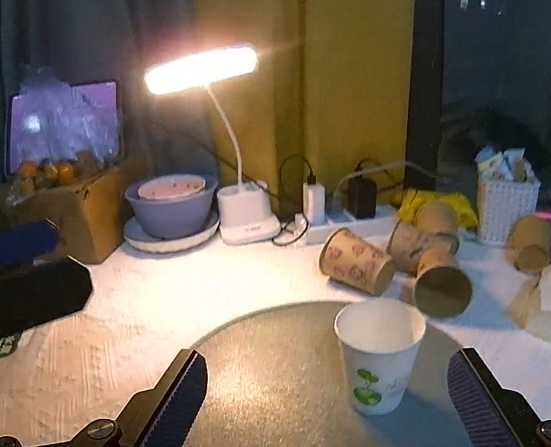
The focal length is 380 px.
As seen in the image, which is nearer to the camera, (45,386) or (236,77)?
(45,386)

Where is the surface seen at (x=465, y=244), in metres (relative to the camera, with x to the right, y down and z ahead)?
(0.314, 0.032, 0.571)

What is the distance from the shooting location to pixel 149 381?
346mm

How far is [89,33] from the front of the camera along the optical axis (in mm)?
608

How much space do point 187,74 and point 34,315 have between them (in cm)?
43.8

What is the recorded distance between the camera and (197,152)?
2.233 feet

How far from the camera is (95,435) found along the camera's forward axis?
0.07m

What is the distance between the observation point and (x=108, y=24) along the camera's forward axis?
61.0 cm

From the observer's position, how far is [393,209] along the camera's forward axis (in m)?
0.67

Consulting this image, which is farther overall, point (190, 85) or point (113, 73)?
point (113, 73)

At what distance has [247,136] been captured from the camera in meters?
0.64

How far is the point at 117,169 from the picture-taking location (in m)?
0.62

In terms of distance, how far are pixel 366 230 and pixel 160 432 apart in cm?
57.6

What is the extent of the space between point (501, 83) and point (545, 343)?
55.2 cm

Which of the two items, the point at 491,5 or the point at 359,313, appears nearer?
the point at 359,313

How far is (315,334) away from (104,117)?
0.54 m

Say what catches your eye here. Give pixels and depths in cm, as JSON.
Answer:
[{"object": "cardboard box", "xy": [87, 212], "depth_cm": 53.8}, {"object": "white basket", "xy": [507, 206], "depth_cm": 52.6}, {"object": "purple bowl", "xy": [170, 206], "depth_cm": 58.4}, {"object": "lit desk lamp", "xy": [204, 71], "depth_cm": 47.1}]

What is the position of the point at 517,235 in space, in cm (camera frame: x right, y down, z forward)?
(37.4, 1.3, 50.1)
